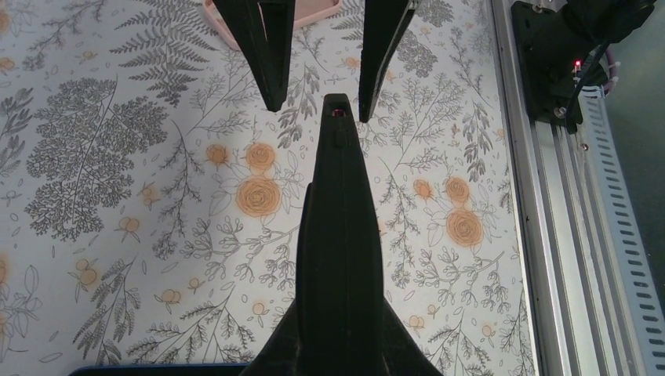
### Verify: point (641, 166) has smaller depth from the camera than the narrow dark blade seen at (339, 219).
no

